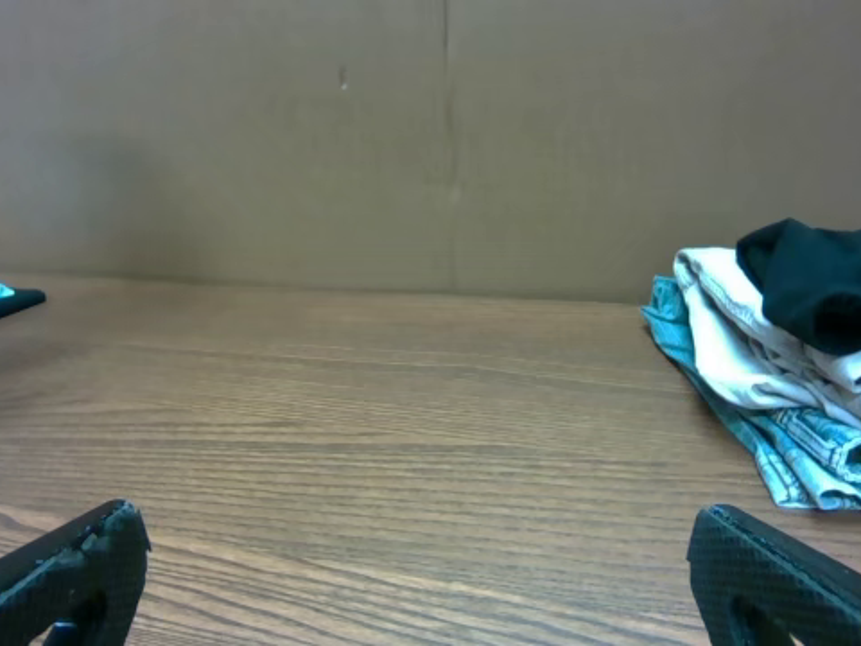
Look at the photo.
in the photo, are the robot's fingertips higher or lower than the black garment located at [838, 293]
lower
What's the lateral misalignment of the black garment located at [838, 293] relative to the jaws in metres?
right by 0.226
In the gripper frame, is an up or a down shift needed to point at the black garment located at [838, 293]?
down
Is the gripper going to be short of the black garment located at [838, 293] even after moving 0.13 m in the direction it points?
yes
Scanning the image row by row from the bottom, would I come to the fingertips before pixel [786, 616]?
no
